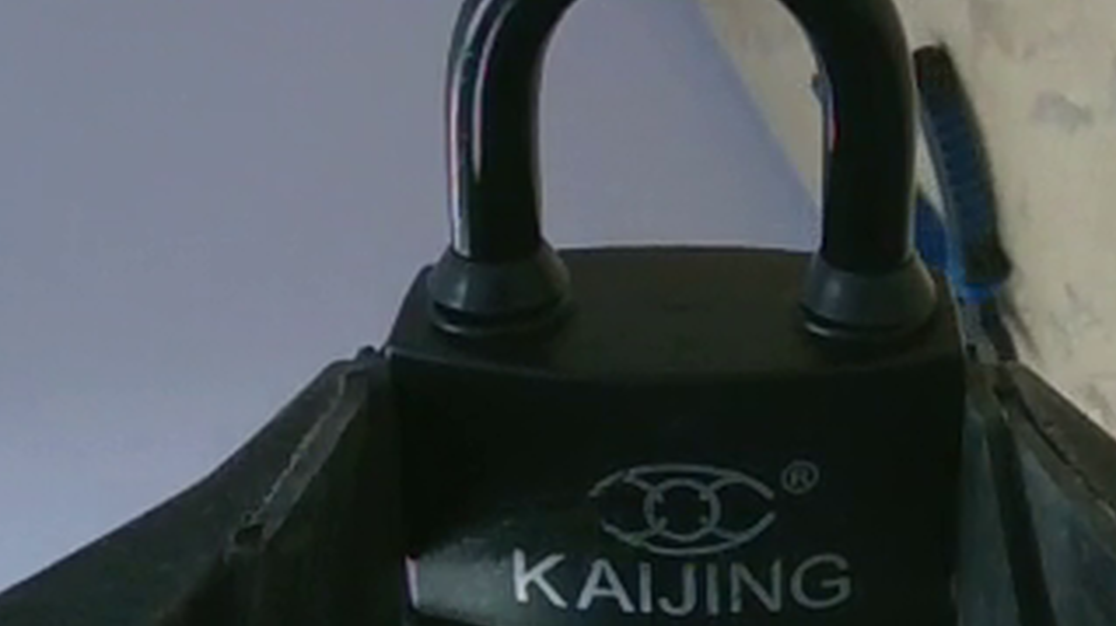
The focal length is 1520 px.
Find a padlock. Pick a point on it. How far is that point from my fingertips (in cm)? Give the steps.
Where the fingertips would meet: at (688, 476), depth ≈ 14.6 cm
Padlock: at (680, 403), depth ≈ 13.4 cm
Forward = object depth − fingertip depth = 13.4 − 14.6 = -1.2 cm
Right of the fingertips ≈ -0.1 cm
Down from the fingertips ≈ -0.9 cm
Straight-line distance = √(forward² + right² + down²) = √((-1.2)² + (-0.1)² + (-0.9)²) = 1.5 cm
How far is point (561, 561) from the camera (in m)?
0.138
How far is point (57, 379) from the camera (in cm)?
75.2
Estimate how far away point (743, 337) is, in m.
0.139
